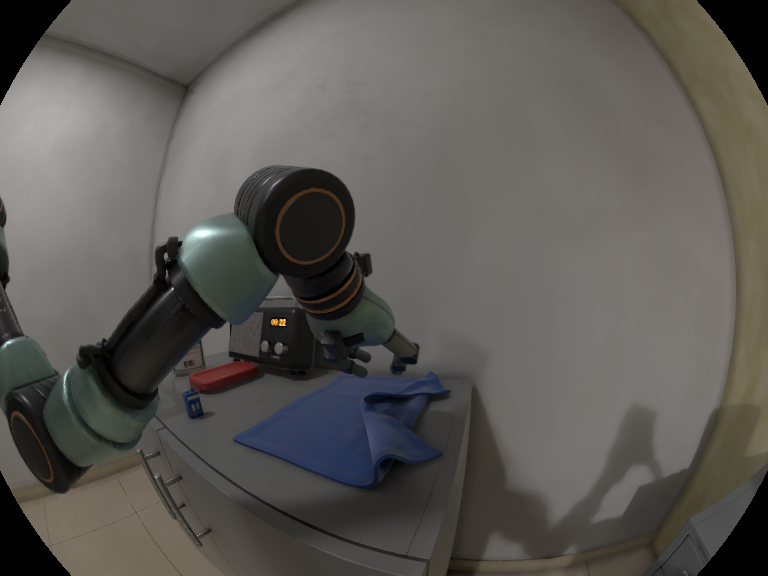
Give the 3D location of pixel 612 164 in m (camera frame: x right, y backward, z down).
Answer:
(0.500, -0.354, -0.270)

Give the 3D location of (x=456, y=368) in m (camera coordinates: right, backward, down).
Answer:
(0.151, -0.501, 0.167)

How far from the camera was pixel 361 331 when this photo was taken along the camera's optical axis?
8.77 inches

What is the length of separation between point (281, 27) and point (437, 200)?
1.308 metres

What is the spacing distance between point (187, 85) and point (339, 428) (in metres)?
2.362

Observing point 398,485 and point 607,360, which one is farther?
point 607,360

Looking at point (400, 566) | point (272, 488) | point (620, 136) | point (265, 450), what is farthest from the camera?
point (620, 136)

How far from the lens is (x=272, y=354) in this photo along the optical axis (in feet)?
1.730

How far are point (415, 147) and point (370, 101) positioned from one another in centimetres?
21.2

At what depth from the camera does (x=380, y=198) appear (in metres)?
0.555

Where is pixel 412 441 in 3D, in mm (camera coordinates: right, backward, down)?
(34, -264, 181)

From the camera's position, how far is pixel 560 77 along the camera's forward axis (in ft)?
1.220

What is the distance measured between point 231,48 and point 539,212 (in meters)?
1.945

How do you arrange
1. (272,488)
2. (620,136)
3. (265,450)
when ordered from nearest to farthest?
(272,488), (265,450), (620,136)

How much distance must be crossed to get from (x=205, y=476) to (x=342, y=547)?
0.175 m

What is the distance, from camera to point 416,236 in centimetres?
52.7

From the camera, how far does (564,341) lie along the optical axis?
1.367ft

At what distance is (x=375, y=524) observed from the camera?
0.149 meters

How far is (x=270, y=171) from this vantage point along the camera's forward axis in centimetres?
14.0

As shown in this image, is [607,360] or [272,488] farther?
[607,360]

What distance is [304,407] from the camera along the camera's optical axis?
1.251ft

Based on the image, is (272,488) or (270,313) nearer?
(272,488)

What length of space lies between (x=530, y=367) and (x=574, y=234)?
283 mm
